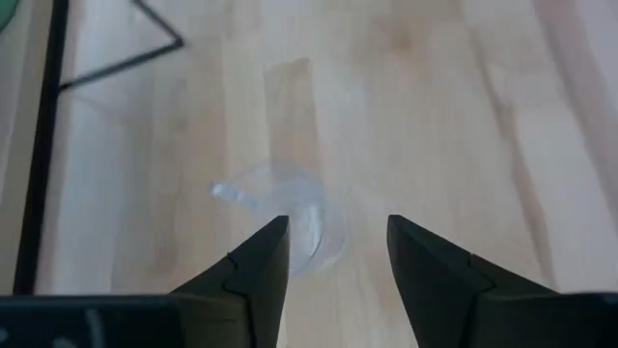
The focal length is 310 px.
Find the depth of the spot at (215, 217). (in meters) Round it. About 0.29m.
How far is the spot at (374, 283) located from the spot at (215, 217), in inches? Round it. About 6in.
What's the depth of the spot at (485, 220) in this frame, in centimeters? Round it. About 22cm.
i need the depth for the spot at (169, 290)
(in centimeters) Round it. About 29cm.
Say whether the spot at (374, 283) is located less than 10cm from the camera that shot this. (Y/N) N.
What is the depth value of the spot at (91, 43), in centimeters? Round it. About 41cm.
